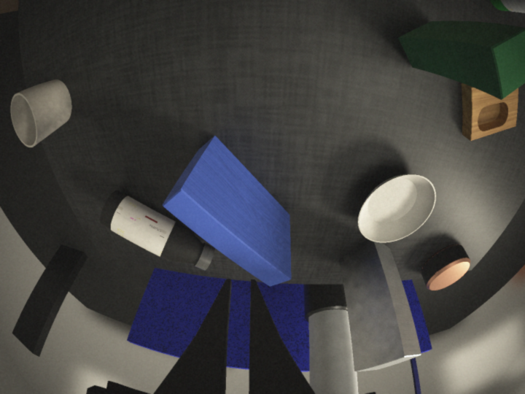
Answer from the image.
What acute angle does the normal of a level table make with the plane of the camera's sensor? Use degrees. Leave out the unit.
52
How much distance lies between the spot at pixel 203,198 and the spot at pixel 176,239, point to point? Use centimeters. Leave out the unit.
11.1
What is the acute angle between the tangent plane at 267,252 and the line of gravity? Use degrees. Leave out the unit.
0
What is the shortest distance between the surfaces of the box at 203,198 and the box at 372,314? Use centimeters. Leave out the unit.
10.0
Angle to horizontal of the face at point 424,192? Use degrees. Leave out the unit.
45
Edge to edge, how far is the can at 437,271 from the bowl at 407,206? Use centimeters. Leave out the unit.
11.5
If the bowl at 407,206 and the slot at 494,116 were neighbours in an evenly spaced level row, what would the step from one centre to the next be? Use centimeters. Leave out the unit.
14.4
